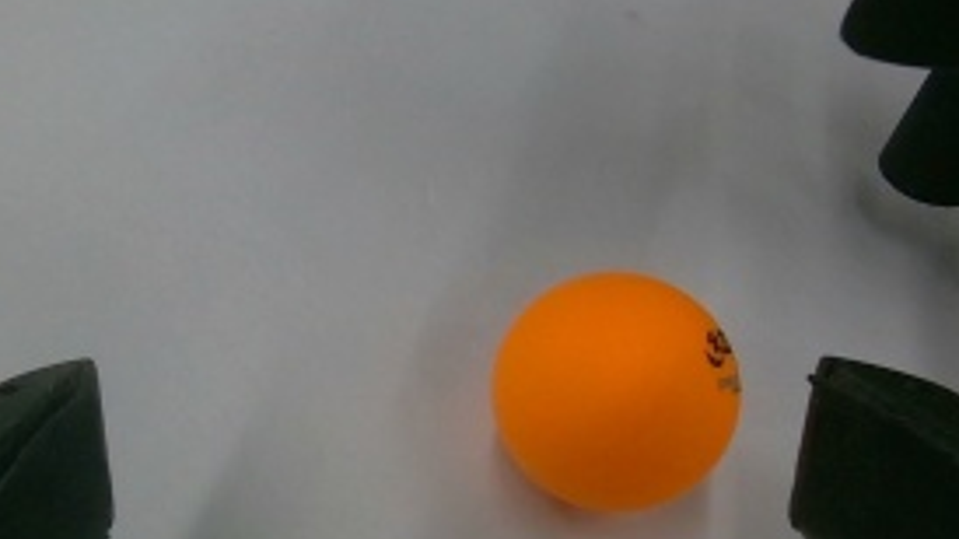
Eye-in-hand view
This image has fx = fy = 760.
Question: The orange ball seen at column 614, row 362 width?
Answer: 3.8 cm

